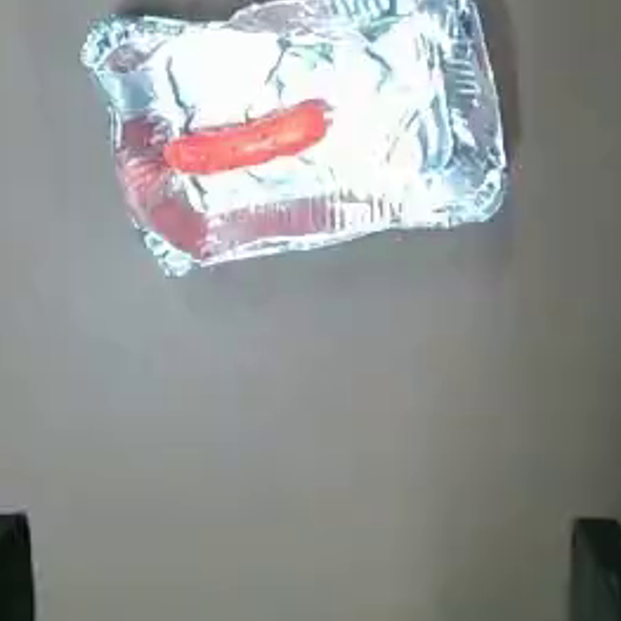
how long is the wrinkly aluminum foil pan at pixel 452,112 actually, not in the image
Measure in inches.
8.9in
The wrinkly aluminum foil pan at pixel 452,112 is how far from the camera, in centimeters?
55.4cm
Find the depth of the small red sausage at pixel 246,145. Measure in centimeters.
56.4cm
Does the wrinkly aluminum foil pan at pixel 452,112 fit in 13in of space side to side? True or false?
true
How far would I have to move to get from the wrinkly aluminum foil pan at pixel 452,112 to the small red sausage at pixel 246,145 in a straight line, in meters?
0.127m
